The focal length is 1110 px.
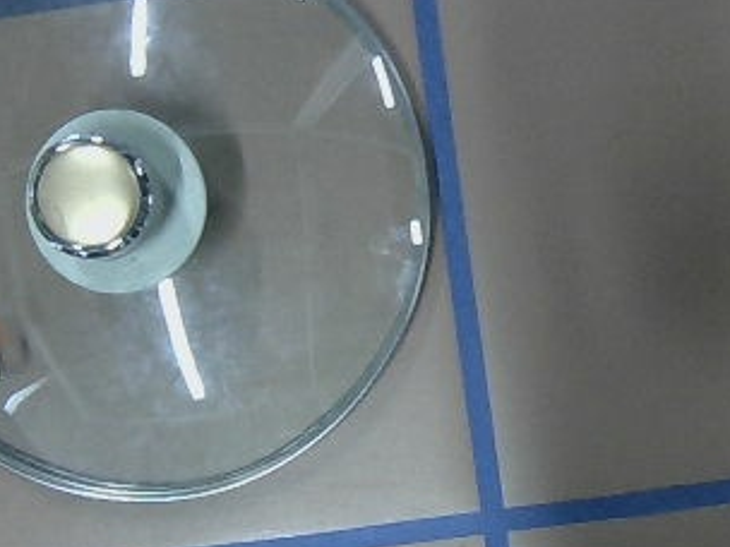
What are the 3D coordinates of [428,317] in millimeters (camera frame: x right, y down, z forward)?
(26, 18, 457)

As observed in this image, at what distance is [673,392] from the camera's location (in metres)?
0.442

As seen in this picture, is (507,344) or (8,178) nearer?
(507,344)

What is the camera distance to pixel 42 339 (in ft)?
1.573

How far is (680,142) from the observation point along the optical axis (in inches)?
17.51

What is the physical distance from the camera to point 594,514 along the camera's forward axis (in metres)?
0.446

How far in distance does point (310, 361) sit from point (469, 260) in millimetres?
78

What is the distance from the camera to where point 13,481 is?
48.0 centimetres

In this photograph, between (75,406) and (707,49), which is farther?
(75,406)

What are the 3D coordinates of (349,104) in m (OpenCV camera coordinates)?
(-0.006, -0.068, 0.463)

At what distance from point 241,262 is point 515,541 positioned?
0.162 metres

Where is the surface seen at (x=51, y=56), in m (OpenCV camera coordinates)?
(-0.127, -0.088, 0.480)

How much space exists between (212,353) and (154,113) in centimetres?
10.1

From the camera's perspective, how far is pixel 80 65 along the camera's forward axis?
0.478 metres

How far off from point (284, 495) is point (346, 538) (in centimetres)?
3.2

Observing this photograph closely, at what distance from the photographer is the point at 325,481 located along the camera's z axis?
0.462m

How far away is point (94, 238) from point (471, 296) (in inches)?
5.81

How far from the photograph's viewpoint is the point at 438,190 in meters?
0.458

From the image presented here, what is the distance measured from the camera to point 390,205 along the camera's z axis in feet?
1.508

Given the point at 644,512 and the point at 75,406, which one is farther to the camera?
the point at 75,406

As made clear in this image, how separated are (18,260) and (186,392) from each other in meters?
0.089
